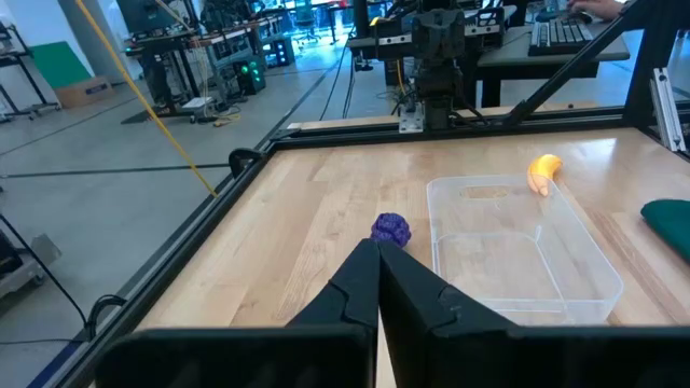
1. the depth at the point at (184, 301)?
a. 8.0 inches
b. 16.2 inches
b.
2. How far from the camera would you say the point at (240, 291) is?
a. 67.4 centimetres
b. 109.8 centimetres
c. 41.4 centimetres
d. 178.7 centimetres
c.
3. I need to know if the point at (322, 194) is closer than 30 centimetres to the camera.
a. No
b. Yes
a.
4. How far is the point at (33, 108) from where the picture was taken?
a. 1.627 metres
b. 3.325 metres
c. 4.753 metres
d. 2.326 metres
c.
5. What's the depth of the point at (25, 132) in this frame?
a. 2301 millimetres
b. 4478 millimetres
b.
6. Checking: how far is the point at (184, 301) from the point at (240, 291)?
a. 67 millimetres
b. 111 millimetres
a.
